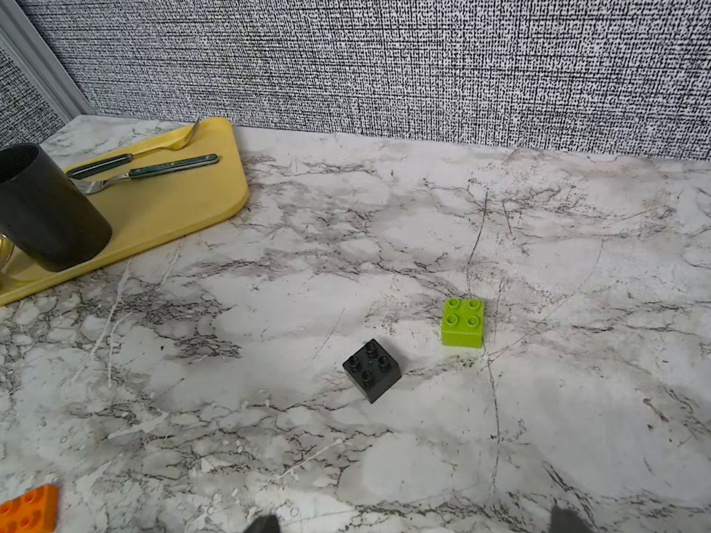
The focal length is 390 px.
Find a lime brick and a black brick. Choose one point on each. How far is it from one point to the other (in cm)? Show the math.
Lime brick: pixel (464, 322), depth: about 30.8 cm
Black brick: pixel (371, 369), depth: about 29.6 cm
Difference in the image plane: about 8.0 cm
Depth difference = 30.8 - 29.6 = 1.2 cm
Total distance = sqrt(difference in the image plane^2 + depth difference^2) = sqrt(8.0^2 + 1.2^2) = 8.1 cm
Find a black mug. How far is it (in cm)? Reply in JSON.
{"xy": [32, 204], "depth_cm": 37.9}
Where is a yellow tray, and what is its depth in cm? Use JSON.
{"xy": [205, 186], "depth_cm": 49.0}
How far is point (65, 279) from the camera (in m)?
0.421
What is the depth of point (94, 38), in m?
0.591
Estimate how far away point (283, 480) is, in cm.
27.5
